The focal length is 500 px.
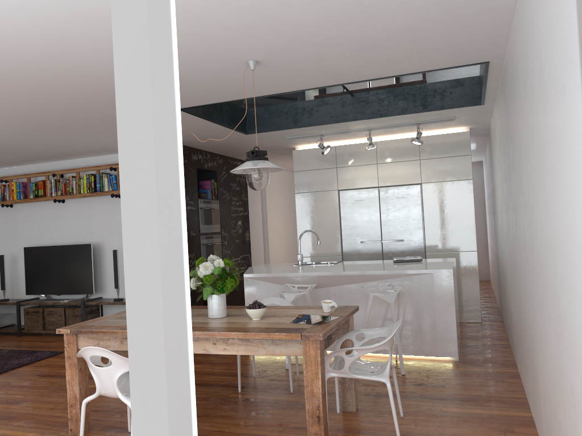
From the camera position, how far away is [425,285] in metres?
4.75

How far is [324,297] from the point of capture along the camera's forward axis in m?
5.17

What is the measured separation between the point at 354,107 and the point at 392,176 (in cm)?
143

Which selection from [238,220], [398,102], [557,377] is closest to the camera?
[557,377]

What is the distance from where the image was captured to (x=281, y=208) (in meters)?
9.96

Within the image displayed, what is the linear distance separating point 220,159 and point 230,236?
1.18 m

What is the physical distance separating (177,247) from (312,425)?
2.16m

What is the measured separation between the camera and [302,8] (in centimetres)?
270

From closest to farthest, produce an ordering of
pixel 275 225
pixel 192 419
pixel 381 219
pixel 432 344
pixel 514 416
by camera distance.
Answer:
pixel 192 419, pixel 514 416, pixel 432 344, pixel 381 219, pixel 275 225

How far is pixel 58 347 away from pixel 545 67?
20.6ft

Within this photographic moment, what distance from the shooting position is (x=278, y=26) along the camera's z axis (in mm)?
2925

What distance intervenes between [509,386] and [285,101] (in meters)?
3.75

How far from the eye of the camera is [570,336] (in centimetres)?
179

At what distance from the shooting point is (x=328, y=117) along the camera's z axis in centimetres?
577

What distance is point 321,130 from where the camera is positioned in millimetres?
6194

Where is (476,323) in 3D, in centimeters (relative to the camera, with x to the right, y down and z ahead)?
(232, 133, 633)

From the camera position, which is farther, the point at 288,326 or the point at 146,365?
the point at 288,326

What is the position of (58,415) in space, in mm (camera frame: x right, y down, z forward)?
(-1775, 1514, 3853)

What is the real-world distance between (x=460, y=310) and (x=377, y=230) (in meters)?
1.47

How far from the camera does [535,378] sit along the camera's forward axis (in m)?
3.05

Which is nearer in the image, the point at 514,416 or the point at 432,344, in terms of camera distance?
the point at 514,416

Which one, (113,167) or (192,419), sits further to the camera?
(113,167)

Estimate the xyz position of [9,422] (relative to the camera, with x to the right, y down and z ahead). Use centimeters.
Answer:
(-211, 153, 378)
